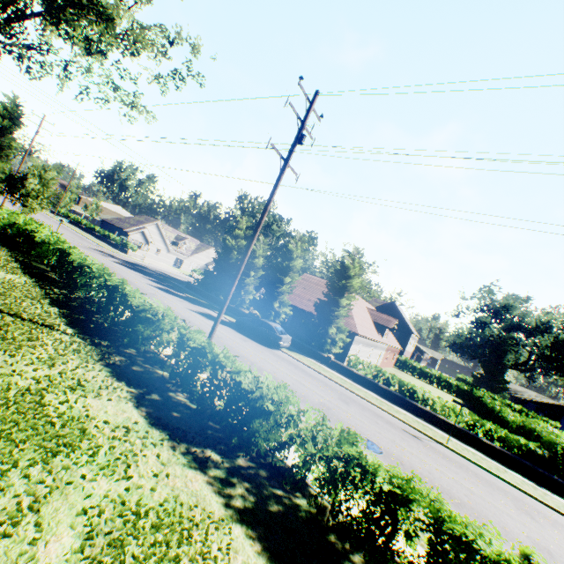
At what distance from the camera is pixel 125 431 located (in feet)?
20.2

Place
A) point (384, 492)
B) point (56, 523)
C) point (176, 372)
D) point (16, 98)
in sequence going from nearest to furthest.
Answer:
point (56, 523), point (384, 492), point (176, 372), point (16, 98)

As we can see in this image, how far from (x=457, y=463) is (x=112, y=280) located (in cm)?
1802

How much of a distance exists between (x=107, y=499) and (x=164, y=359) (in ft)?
17.7

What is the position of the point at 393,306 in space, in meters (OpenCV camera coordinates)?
(21.84, 4.75, 55.25)

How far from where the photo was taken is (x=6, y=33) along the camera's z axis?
541 inches

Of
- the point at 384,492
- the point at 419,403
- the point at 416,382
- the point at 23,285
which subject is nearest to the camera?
the point at 384,492

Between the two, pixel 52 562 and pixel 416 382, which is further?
pixel 416 382

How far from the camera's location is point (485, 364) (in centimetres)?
7194

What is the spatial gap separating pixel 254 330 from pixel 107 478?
17.5 m

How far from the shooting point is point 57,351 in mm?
8172

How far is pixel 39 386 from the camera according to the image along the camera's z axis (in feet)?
21.2

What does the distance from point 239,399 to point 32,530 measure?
4.32 meters

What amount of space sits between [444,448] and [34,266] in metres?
24.6

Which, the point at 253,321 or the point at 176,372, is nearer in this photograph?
the point at 176,372

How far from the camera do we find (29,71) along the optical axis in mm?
15367

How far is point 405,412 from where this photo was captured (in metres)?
18.7

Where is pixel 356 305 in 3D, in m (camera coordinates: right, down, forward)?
(8.90, 2.79, 33.72)

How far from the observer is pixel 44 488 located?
4285mm

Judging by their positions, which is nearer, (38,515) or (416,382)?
(38,515)

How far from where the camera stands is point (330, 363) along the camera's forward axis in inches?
910

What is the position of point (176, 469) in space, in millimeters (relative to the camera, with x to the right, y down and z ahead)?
(-2150, 3824, 5758)

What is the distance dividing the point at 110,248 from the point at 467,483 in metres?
46.7
